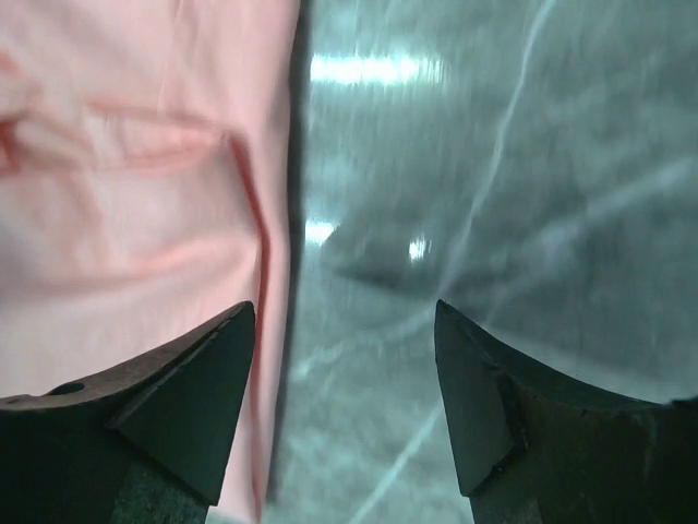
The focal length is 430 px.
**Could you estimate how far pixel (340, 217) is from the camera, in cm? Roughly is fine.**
Its depth is about 16 cm.

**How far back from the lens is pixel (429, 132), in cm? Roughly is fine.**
I'd estimate 13 cm.

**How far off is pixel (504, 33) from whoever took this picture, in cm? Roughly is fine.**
Depth: 12 cm.

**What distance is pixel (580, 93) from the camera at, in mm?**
About 116 mm from the camera.

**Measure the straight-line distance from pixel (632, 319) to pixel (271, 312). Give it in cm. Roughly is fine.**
My estimate is 13 cm.

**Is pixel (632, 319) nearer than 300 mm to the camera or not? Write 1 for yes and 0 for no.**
1

